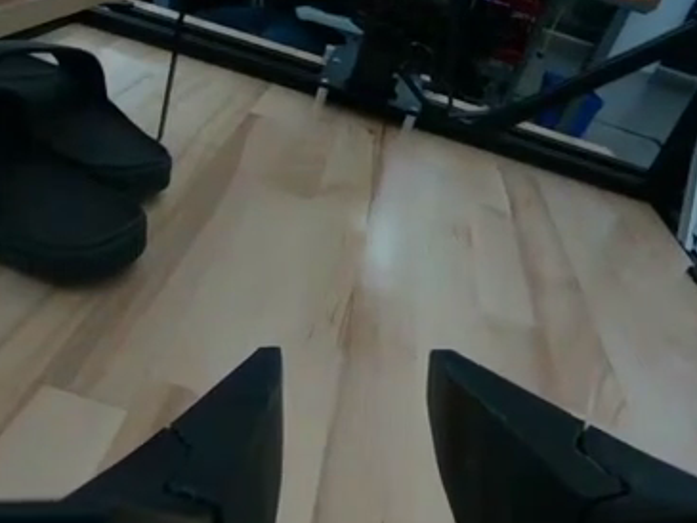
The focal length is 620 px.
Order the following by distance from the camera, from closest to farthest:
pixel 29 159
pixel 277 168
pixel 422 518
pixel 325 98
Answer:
1. pixel 422 518
2. pixel 29 159
3. pixel 277 168
4. pixel 325 98

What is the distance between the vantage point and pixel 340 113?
0.71 metres

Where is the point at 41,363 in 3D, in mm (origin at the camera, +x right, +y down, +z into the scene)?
(-147, 49, 282)

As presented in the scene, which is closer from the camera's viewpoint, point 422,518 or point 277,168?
point 422,518

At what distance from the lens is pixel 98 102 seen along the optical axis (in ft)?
1.52

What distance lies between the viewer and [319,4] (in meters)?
1.92

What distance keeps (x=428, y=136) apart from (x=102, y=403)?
1.798ft

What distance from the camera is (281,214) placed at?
47.3 cm

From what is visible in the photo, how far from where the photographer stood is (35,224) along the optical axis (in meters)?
0.33

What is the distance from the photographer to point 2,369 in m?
0.27

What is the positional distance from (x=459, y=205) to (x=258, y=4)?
172.9 cm

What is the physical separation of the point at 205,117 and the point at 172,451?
55.8cm

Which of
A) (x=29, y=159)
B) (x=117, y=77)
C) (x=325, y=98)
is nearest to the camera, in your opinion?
(x=29, y=159)

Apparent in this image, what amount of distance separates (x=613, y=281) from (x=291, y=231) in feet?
0.95

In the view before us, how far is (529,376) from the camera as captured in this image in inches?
15.55

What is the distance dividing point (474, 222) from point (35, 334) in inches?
15.36

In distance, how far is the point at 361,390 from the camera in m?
0.34

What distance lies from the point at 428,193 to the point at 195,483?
21.56 inches

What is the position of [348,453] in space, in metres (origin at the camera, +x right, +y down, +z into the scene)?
(-0.001, 0.093, 0.297)

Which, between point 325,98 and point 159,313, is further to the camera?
point 325,98

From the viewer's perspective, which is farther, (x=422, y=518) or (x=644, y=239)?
(x=644, y=239)

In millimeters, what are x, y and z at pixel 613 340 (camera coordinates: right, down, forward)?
(194, 58, 468)

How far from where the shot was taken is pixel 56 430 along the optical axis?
0.837 ft
